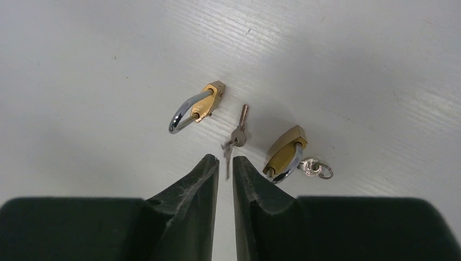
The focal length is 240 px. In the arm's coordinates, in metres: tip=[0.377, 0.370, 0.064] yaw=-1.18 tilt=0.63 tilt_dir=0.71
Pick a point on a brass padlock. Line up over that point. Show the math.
Brass padlock: pixel (284, 156)
Where the gripper would land: (238, 136)
Offset right in the image ≈ 0.036 m
Offset up in the image ≈ -0.001 m
Image right, in the arm's axes = (cos(yaw), sin(yaw)) = (cos(-1.18), sin(-1.18)) = (0.381, -0.925)
Image up, in the arm's axes = (-sin(yaw), cos(yaw)) = (0.925, 0.381)
Move = offset right * image right + offset up * image up = 0.036 * (0.381, -0.925) + (-0.001) * (0.925, 0.381) = (0.013, -0.034) m
Goal = tip + move = (0.377, 0.370) + (0.013, -0.034) = (0.390, 0.336) m
Length of the move = sqrt(0.013^2 + (-0.034)^2) = 0.036 m
Already lined up (within 0.02 m)? 0.036 >= 0.02, so no
